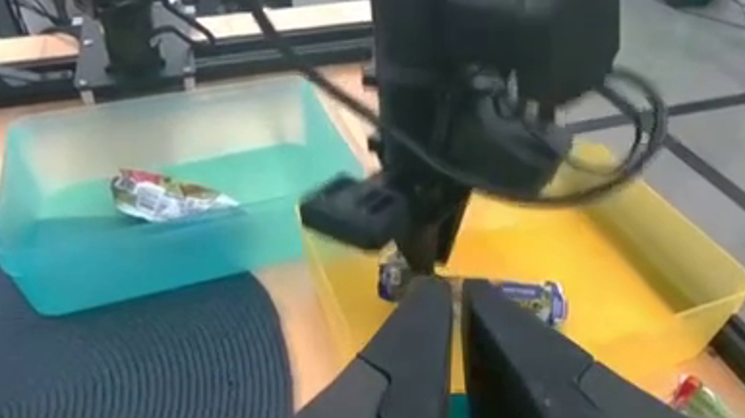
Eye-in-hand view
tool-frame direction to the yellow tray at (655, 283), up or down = down
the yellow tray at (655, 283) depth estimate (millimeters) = 466
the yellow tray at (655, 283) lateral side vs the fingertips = right
